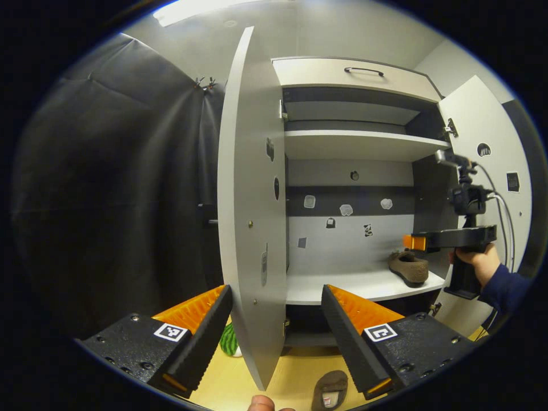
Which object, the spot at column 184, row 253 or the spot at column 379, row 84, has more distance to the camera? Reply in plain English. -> I'd go with the spot at column 184, row 253.
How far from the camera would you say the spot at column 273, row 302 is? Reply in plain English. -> About 10.4 inches.
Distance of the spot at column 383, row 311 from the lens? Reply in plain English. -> The spot at column 383, row 311 sits about 3.3 inches away.
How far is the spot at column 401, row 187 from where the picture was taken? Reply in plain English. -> I'd say 21.9 inches.
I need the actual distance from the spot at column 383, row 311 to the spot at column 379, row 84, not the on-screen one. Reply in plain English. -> About 22.4 inches.
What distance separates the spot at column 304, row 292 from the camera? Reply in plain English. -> Approximately 19.1 inches.
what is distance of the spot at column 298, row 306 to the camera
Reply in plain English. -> The spot at column 298, row 306 sits about 20.0 inches away.
